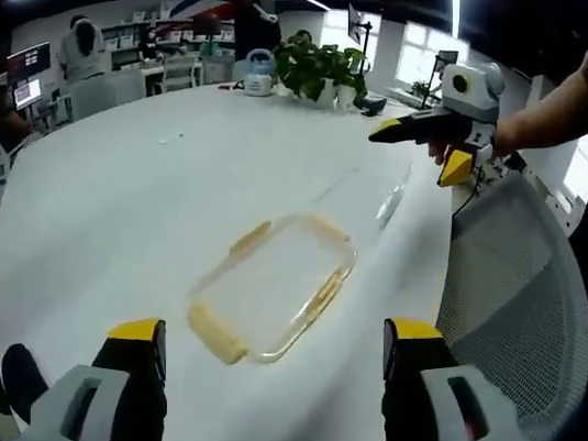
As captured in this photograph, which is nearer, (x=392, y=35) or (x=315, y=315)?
(x=315, y=315)

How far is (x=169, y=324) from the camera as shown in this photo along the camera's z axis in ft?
0.57

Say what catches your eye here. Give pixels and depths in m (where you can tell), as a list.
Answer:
- clear container [275,288]
- white table [103,211]: 0.259 m

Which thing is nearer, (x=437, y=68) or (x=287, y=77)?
(x=287, y=77)

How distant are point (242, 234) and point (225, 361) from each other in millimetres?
151

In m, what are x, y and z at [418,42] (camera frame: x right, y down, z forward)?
(3.034, -4.179, 3.706)

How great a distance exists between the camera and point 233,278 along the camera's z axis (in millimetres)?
226

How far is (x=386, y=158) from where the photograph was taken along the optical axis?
1.756 ft

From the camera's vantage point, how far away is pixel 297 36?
71.8cm

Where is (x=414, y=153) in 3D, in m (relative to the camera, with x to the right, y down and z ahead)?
(0.373, -0.202, 0.624)

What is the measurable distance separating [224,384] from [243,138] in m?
0.48

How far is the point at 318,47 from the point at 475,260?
33.15 inches

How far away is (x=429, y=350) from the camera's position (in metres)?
0.07

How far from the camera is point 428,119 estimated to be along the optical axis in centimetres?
24.9

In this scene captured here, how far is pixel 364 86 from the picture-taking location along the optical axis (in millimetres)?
766

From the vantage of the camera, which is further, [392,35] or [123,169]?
[392,35]

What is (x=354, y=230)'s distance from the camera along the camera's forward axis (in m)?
0.31

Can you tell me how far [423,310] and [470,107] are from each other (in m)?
0.25
